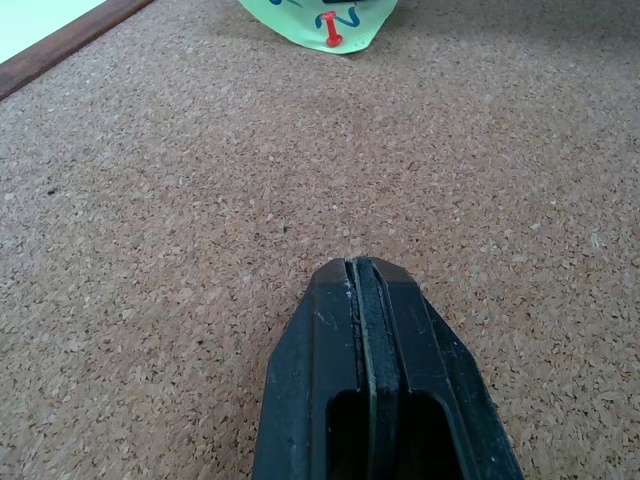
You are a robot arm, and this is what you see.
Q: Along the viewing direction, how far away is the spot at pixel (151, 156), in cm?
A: 13.6 cm
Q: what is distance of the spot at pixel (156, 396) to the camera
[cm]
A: 9.1 cm
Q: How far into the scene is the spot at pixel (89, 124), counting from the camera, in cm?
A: 14.5 cm
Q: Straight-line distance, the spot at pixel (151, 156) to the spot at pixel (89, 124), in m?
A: 0.033 m
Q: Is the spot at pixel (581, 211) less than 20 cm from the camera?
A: Yes
